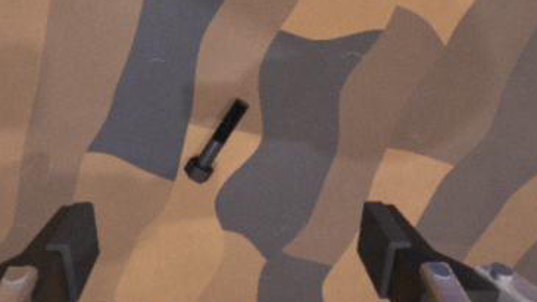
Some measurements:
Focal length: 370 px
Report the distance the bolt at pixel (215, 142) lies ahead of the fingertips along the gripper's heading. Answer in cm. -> Approx. 10.7 cm.
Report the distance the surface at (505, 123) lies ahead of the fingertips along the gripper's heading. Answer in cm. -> Approx. 12.6 cm.
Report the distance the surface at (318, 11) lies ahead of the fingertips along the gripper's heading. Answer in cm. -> Approx. 12.3 cm.
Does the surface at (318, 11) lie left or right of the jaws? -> I'm going with right.
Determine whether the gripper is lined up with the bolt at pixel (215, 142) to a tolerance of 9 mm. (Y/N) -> N
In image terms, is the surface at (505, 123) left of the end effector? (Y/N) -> N
